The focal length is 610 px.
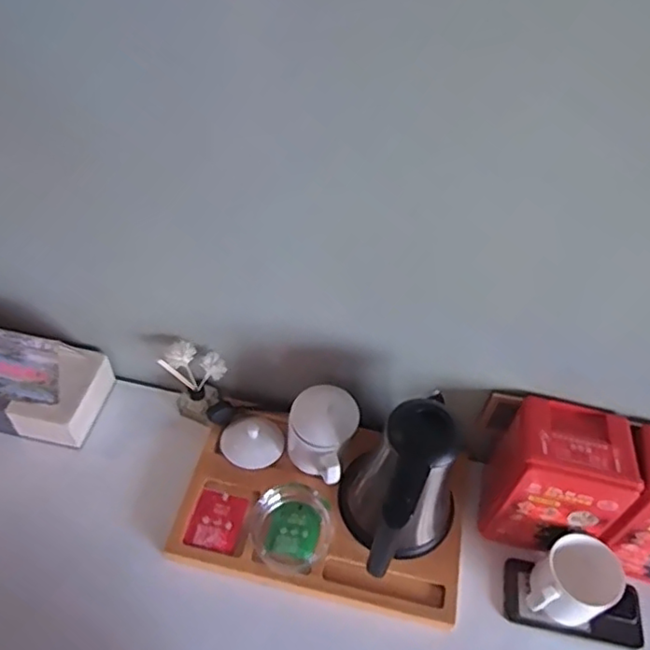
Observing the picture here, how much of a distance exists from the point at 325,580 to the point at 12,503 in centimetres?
45.0

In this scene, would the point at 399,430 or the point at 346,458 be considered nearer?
the point at 399,430

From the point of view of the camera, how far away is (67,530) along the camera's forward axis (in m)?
0.849

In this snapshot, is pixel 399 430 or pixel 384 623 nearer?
pixel 399 430

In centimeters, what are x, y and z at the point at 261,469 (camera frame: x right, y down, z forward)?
(-8.8, 20.1, 85.1)

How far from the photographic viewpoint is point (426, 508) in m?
0.744

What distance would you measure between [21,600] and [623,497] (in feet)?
2.528

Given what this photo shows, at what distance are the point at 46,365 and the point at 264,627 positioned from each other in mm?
462

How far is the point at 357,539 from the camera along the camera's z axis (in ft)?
2.589

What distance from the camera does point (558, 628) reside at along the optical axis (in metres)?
0.767

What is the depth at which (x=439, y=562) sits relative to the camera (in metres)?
0.790

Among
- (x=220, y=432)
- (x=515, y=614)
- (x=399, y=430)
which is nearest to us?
(x=399, y=430)

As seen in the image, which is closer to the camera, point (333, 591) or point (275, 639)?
point (333, 591)

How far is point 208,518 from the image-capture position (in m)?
0.799

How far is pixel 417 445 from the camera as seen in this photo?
2.198 ft

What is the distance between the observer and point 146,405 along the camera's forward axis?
92.1 cm

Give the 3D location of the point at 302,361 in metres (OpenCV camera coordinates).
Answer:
(-0.032, 0.052, 0.866)

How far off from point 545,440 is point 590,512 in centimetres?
10.6

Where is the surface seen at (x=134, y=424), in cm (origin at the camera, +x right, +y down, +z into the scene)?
(-28.3, 14.8, 91.0)

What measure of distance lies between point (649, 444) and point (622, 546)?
141mm

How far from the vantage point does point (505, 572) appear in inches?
31.95

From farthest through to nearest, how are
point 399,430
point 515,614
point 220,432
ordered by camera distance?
point 220,432 → point 515,614 → point 399,430

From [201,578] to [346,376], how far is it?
35.4cm
